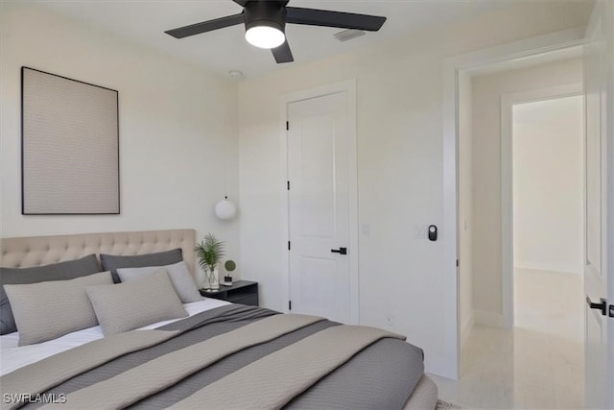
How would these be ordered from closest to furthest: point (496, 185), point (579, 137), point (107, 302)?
point (107, 302)
point (496, 185)
point (579, 137)

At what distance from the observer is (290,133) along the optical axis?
3.71 metres

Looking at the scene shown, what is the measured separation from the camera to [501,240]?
396 cm

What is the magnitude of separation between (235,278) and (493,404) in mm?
2634

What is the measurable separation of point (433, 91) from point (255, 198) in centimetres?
208

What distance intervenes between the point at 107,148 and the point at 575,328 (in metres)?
4.87

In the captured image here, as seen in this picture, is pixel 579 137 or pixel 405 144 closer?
pixel 405 144

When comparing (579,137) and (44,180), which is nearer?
(44,180)

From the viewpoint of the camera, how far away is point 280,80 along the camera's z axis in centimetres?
377

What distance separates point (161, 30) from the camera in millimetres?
2867

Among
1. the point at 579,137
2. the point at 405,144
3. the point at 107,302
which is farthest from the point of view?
the point at 579,137

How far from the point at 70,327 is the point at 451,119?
2.89 m

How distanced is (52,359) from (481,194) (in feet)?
13.4

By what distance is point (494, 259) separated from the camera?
401 centimetres

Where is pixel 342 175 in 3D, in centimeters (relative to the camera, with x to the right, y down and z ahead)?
(33, -28, 337)

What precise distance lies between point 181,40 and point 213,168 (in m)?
1.25

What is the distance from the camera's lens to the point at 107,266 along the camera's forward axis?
8.77 feet

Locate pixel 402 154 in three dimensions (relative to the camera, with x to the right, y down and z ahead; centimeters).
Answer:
(80, -43, 303)

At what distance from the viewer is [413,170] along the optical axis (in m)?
2.97

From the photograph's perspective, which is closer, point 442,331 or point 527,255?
point 442,331

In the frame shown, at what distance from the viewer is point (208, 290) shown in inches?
132

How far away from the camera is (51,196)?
99.7 inches

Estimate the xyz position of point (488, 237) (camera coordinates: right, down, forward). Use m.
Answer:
(2.04, 0.37, 4.05)
